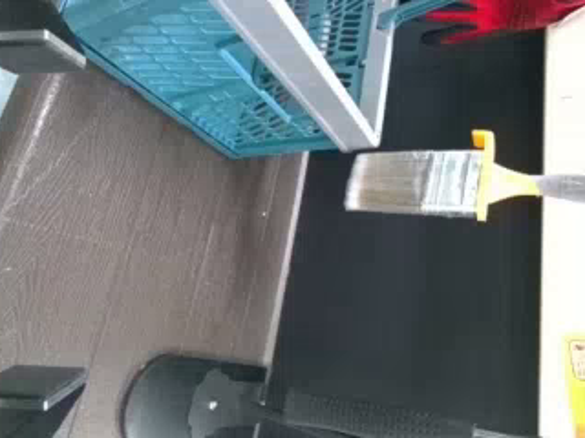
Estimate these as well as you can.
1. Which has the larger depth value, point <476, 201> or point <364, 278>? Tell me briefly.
Farther: point <364, 278>
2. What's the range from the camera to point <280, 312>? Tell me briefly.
48.0 centimeters, roughly.
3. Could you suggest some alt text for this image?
A paintbrush with a yellow and grey handle lies over a dark surface near a blue plastic basket.
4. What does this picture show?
It shows a paintbrush resting on a dark surface, with a blue plastic basket, something red and black at the top, a black tool-like object at the bottom, and a brown wood-look surface on the left.
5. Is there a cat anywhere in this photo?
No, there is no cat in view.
